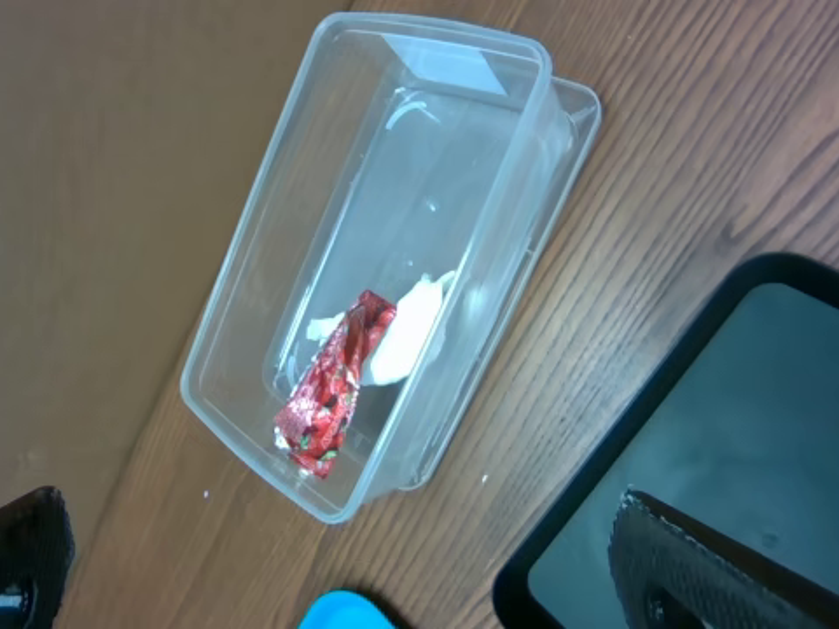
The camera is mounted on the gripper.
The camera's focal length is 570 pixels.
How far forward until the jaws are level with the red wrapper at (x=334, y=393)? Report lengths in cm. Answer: 27.7
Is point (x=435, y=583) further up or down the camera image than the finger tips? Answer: down
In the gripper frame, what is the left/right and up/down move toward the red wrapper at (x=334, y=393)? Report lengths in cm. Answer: left: 0.4 / down: 15.3
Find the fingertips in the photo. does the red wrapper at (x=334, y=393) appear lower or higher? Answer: higher
